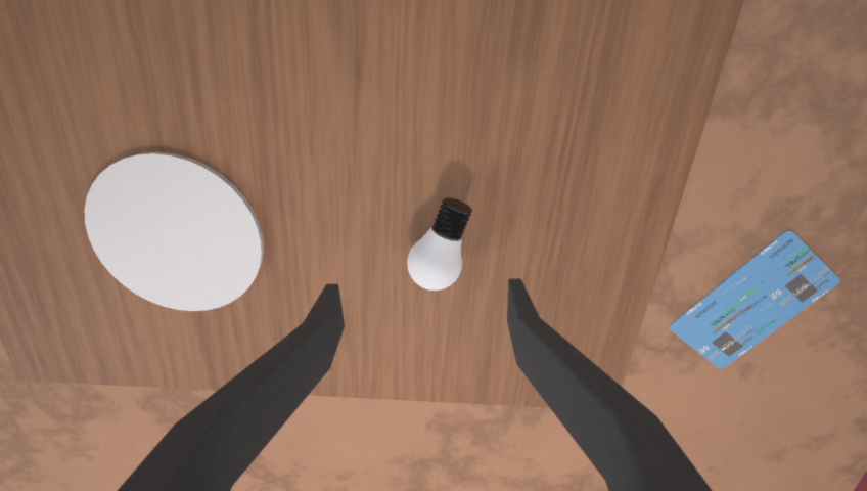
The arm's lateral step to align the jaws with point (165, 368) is 17.5 centimetres to the left.
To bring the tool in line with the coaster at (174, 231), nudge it left.
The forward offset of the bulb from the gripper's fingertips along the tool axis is 6.6 centimetres.
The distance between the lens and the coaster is 25.2 centimetres.
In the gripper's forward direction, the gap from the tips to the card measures 9.4 centimetres.
